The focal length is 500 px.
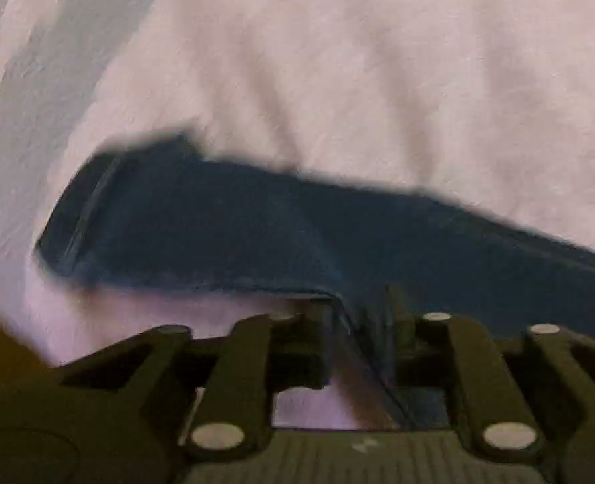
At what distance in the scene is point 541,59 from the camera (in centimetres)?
22.9

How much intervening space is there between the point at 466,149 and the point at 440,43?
0.057 meters

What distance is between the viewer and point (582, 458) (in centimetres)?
5.3

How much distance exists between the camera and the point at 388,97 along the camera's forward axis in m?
0.230

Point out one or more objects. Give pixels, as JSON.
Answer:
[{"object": "jeans", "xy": [240, 228]}]

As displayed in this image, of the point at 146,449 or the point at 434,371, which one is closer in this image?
the point at 146,449

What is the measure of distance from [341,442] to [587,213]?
219mm

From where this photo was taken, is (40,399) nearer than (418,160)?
Yes

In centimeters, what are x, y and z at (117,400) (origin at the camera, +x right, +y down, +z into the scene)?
(-2.8, 2.5, 7.2)

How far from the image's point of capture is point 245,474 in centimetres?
6.0

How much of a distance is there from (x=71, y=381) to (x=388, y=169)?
0.588 feet

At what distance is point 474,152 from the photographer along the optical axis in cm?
22.8

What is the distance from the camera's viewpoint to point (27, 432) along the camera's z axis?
0.203ft

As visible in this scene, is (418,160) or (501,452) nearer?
(501,452)

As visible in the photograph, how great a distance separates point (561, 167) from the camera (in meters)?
0.225

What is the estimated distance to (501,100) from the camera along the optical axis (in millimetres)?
228

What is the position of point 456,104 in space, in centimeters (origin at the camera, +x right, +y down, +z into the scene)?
(7.7, -6.7, 22.9)
